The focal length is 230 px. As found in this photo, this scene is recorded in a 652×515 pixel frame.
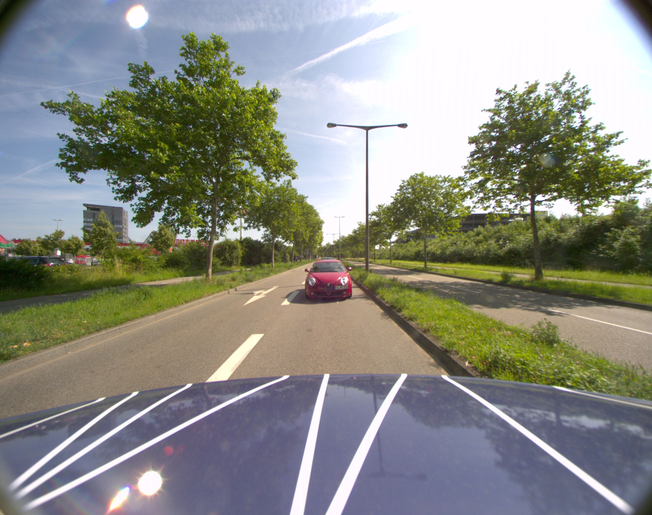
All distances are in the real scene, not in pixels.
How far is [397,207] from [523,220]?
23.6 meters

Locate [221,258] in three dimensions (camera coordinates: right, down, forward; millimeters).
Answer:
(-13968, -184, 30402)

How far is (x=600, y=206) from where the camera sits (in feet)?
40.6

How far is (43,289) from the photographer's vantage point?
1075 centimetres

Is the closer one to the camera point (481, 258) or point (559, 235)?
point (559, 235)

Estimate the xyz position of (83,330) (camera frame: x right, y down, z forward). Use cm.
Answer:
(-528, 152, 496)

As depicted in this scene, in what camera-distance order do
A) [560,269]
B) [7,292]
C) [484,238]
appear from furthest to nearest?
[484,238]
[560,269]
[7,292]

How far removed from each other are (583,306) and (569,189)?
806cm

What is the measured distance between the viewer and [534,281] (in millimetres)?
12629

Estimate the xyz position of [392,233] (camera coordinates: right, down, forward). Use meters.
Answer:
(13.18, -5.30, 46.18)

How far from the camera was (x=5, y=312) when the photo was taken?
745 cm

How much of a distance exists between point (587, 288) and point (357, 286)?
398 inches

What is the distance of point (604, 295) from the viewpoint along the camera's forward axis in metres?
8.60

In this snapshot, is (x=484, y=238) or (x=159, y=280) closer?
(x=159, y=280)

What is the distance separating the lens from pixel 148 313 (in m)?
6.34

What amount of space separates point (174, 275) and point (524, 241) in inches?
1487

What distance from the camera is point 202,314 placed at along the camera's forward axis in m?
7.10

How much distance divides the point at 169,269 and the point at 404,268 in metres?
25.4

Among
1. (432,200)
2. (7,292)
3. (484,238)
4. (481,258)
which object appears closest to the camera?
(7,292)

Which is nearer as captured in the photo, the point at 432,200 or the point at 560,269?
the point at 560,269

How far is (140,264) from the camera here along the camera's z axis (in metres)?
17.3

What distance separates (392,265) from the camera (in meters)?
34.9

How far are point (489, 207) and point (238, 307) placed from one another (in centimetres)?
1708
